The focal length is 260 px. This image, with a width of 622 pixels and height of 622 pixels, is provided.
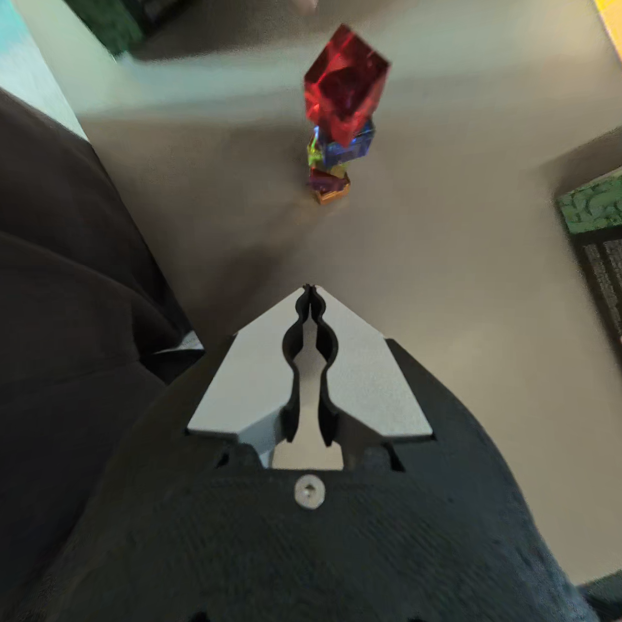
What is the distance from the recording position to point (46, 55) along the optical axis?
218mm

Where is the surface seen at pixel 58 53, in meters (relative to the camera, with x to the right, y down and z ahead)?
(-0.210, -0.214, 0.218)

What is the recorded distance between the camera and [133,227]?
22.4 cm

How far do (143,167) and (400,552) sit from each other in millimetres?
290

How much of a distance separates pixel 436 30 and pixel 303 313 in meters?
0.256

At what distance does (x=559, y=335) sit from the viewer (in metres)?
0.223

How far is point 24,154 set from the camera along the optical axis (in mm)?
144

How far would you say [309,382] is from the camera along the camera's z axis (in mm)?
237

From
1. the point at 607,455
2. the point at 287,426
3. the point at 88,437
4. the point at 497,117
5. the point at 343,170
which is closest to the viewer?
the point at 287,426

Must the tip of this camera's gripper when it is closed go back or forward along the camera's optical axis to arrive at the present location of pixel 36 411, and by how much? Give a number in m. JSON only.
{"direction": "back", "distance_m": 0.059}

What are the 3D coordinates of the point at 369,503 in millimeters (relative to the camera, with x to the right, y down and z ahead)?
(11, 36, 48)

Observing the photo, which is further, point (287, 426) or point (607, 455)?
point (607, 455)

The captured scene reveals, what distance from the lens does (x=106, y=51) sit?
21.6 centimetres

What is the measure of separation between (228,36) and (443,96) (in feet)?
0.591

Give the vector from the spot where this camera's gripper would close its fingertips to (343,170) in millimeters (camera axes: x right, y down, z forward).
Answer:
(21, -76, 15)

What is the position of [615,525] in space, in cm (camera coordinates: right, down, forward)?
(27.8, 19.6, 23.8)

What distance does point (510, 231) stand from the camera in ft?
0.710

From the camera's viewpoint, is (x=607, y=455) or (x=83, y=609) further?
(x=607, y=455)

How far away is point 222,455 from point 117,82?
30.9 centimetres

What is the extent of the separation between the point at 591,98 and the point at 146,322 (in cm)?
37.5

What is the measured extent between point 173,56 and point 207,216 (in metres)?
0.130

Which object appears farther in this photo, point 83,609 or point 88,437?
point 88,437

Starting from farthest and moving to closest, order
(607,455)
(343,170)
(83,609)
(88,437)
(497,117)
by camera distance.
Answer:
(607,455), (497,117), (343,170), (88,437), (83,609)

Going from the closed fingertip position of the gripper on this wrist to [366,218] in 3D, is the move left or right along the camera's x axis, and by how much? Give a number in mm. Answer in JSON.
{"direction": "right", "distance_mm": 47}

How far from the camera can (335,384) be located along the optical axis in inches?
3.02

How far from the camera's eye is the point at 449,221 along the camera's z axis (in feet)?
0.716

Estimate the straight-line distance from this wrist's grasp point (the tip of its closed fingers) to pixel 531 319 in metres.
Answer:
0.202
